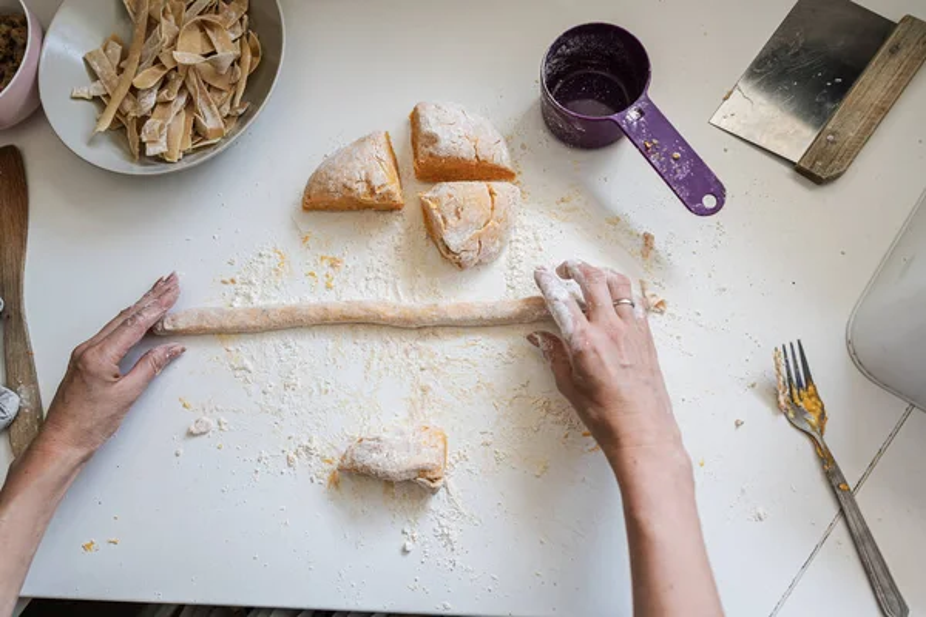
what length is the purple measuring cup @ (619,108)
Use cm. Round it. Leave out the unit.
18
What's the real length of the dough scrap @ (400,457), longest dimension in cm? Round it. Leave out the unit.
7
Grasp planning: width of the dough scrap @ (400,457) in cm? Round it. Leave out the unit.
4
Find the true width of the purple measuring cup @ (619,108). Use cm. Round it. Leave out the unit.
8
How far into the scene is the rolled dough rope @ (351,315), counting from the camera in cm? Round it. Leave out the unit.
63
